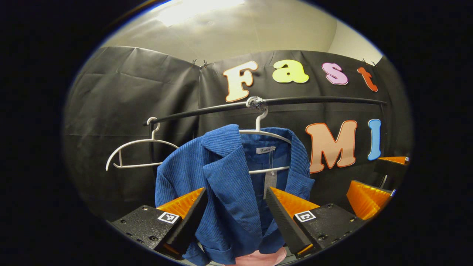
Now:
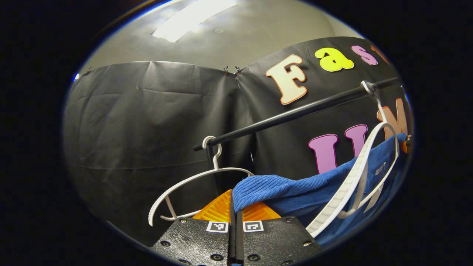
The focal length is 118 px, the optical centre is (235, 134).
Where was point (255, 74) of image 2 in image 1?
[215, 71]
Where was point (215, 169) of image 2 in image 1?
[152, 139]
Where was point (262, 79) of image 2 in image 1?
[219, 77]
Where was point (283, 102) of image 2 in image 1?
[227, 99]
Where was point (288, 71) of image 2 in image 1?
[241, 74]
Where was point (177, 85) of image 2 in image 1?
[147, 71]
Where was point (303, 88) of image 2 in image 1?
[246, 92]
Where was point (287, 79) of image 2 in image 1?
[237, 81]
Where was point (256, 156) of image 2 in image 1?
hidden
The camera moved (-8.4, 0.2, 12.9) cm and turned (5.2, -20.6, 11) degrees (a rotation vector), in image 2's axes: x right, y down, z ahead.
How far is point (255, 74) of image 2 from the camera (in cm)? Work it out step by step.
Match in image 1: (215, 71)
Lens distortion: too large to triangulate
Depth by eye ≈ 65.7 cm
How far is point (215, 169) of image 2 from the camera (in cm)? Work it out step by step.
Match in image 1: (152, 139)
Lens distortion: too large to triangulate
Depth by eye ≈ 21.4 cm
